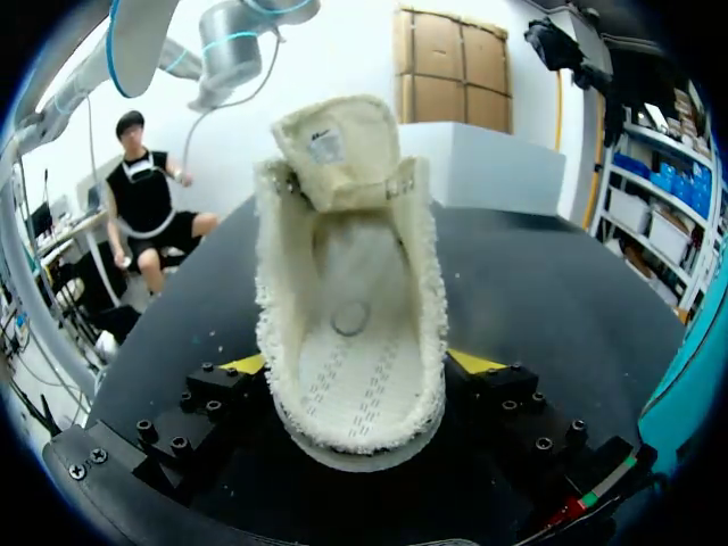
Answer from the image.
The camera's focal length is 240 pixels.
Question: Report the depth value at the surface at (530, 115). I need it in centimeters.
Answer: 111.3

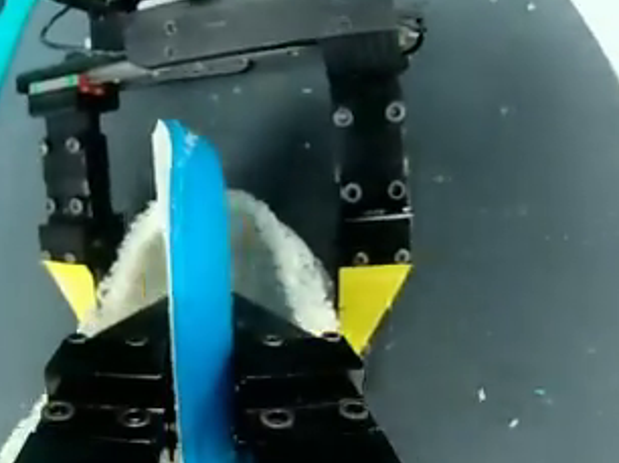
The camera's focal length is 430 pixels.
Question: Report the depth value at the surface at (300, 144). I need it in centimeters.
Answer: 17.6

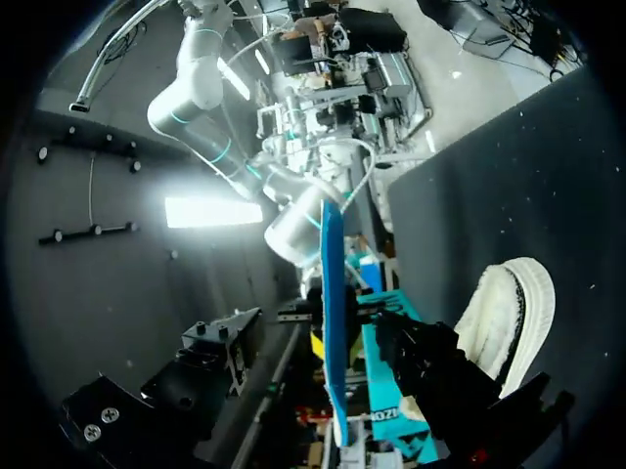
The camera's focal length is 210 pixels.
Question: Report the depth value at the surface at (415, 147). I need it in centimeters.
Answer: 181.1

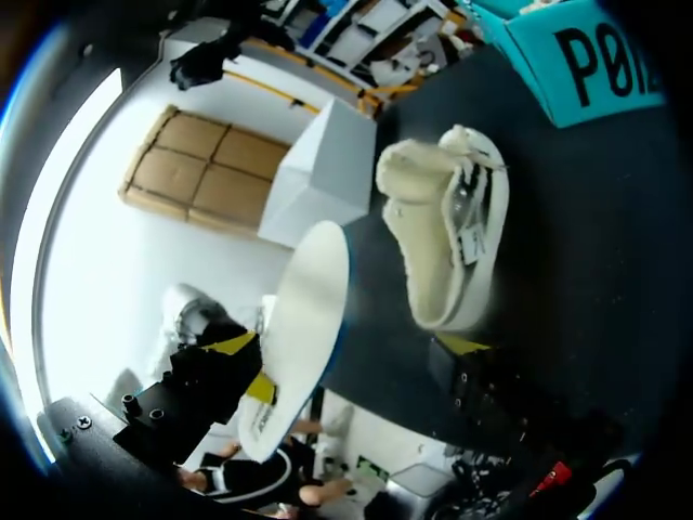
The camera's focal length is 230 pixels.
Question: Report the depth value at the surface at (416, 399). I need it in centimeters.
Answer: 24.4

